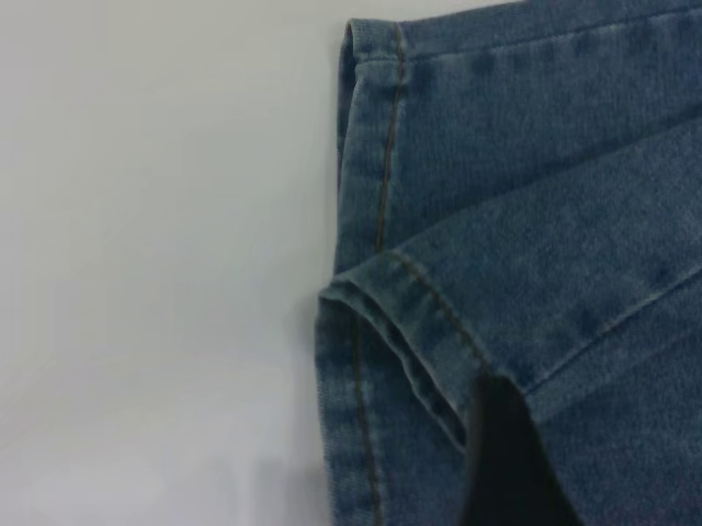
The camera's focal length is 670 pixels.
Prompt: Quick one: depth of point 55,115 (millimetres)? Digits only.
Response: 246

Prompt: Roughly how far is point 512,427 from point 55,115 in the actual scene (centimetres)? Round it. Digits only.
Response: 21

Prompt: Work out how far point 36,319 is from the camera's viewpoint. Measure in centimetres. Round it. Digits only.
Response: 23

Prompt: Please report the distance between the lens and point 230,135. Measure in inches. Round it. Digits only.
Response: 9

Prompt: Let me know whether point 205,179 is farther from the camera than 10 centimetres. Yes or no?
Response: yes

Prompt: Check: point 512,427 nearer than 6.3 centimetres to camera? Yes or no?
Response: no

